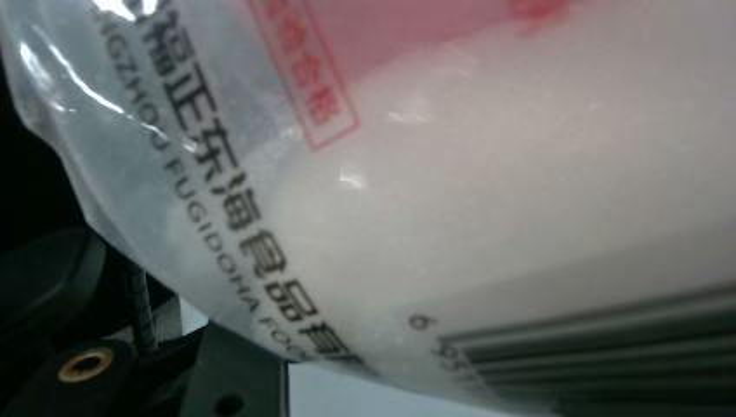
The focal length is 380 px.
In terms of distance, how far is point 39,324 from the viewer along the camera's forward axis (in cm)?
19.1

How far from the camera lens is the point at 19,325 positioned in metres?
0.19

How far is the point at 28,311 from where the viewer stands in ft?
0.62

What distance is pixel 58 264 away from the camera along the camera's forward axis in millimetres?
213

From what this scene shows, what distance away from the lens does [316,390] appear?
184mm

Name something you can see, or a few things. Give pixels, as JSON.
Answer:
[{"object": "bag", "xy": [486, 200]}]

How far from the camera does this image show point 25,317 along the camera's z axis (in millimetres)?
189
